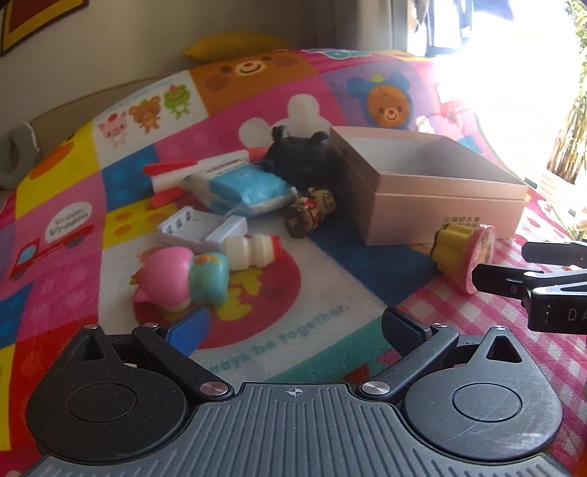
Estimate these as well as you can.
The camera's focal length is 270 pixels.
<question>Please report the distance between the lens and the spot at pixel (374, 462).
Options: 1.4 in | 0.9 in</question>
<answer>1.4 in</answer>
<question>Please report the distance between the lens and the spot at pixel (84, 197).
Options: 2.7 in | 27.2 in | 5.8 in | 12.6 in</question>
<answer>12.6 in</answer>
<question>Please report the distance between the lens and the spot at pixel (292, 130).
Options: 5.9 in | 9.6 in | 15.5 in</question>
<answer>15.5 in</answer>
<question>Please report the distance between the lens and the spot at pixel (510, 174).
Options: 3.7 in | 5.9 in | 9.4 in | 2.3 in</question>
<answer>9.4 in</answer>
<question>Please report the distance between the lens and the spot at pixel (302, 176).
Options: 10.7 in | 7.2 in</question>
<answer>10.7 in</answer>
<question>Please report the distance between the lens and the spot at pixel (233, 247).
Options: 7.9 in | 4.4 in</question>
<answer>7.9 in</answer>
